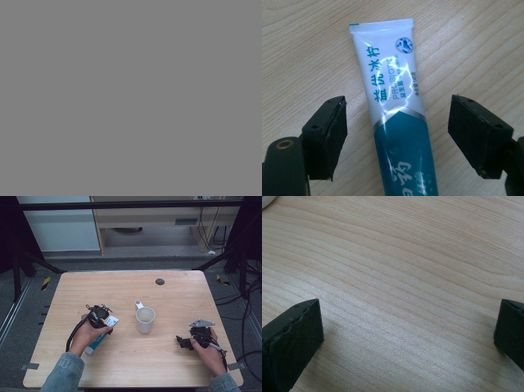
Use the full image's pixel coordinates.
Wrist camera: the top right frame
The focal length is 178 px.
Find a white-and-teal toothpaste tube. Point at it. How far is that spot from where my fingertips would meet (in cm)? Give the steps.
Where the fingertips would meet: at (395, 109), depth ≈ 11.4 cm
White-and-teal toothpaste tube: at (395, 106), depth ≈ 11.3 cm
Ahead = object depth - fingertip depth = 11.3 - 11.4 = -0.1 cm
Right of the fingertips ≈ 0.0 cm
Down from the fingertips ≈ -0.2 cm
Total distance = √(ahead² + right² + down²) = √((-0.1)² + 0.0² + (-0.2)²) = 0.2 cm
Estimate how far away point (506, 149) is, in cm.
6.8
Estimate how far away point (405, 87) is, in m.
0.116
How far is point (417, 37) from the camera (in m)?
0.134
